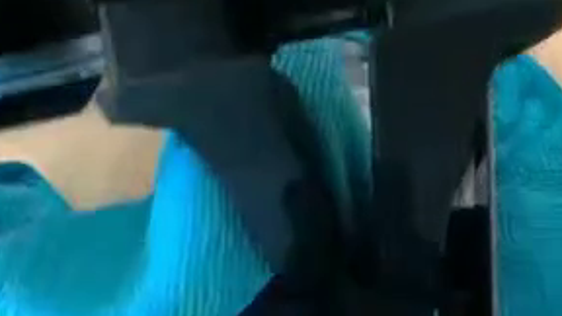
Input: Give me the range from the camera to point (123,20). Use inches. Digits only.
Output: 4.6
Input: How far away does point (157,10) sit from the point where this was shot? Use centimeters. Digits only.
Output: 11.7
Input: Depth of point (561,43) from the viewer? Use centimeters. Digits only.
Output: 24.9
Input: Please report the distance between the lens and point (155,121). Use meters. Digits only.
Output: 0.117
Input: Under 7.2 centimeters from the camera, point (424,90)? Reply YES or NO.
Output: NO.
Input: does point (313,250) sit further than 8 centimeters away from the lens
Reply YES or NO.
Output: YES.
